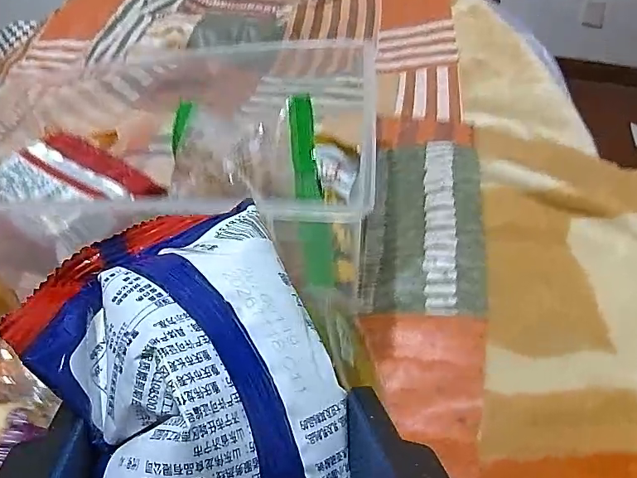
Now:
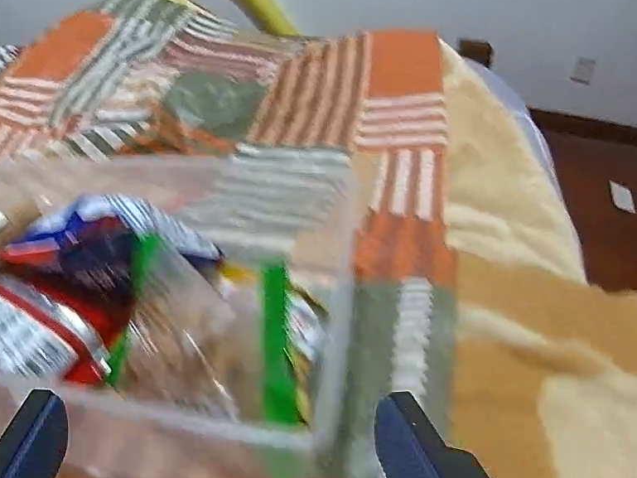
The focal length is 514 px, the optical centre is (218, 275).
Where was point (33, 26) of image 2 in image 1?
[55, 0]
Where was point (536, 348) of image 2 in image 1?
[560, 192]
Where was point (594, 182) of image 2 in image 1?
[612, 122]
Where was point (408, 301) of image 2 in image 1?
[433, 159]
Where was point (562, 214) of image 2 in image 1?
[575, 117]
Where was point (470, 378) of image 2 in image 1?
[498, 215]
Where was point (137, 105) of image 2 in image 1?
[163, 48]
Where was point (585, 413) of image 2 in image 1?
[612, 247]
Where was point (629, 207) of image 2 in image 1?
out of view
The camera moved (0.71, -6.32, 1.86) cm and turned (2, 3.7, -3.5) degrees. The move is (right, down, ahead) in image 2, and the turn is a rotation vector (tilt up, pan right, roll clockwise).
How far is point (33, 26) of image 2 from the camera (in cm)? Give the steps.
In image 1: (55, 0)
Lens distortion: too large to triangulate
Depth: about 155.8 cm
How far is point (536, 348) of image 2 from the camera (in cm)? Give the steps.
In image 1: (560, 192)
Lens distortion: too large to triangulate
Depth: about 22.5 cm
